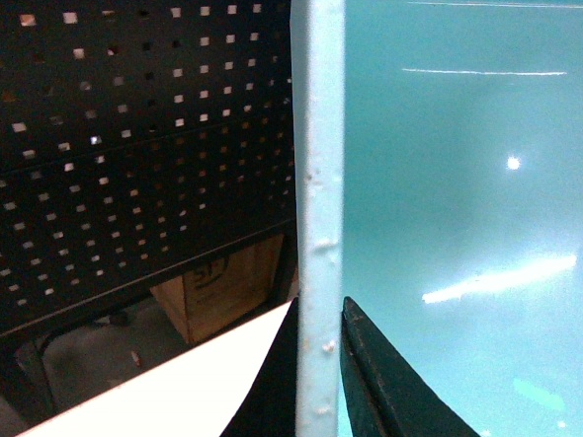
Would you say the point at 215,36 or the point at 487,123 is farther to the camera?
the point at 215,36

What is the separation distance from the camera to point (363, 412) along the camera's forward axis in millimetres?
80

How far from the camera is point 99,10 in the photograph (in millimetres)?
389

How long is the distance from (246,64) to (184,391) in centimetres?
40.1

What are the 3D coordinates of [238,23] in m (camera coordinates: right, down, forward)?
(-0.063, -0.235, 0.479)

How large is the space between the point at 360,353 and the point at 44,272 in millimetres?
607

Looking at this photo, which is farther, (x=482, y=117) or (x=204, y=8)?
(x=204, y=8)

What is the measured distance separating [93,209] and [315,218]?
556 millimetres

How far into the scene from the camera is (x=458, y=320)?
0.515ft

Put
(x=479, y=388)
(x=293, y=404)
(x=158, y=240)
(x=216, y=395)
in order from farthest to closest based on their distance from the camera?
(x=158, y=240) → (x=216, y=395) → (x=479, y=388) → (x=293, y=404)

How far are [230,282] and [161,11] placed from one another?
102.9 centimetres

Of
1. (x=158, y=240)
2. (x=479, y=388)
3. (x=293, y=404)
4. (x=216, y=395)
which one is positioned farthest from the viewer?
(x=158, y=240)

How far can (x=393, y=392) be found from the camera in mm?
69

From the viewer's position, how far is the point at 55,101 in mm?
423

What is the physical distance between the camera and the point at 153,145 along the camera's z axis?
1.733ft

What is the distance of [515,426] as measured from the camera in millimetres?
145

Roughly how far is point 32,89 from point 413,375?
1.525 ft

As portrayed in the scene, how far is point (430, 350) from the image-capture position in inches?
5.97

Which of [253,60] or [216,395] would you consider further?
[253,60]

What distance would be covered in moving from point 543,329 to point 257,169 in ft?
1.84

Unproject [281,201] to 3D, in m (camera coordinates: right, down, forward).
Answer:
(-0.020, -0.032, 0.773)

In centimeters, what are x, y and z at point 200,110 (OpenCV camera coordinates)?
(-12.2, -14.4, 53.3)

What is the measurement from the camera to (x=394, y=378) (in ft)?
0.23
